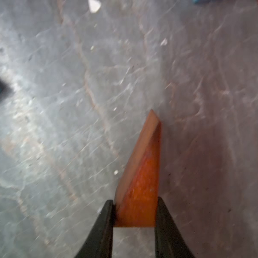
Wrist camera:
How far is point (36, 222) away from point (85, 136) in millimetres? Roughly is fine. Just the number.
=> 82
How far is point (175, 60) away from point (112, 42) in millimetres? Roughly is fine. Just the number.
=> 55
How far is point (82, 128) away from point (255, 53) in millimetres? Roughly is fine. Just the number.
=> 176
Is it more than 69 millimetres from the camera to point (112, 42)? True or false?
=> true
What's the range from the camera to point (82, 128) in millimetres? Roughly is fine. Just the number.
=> 120
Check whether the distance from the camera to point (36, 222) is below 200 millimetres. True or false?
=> true
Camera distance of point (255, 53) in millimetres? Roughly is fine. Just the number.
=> 138
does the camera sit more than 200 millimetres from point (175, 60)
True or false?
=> false
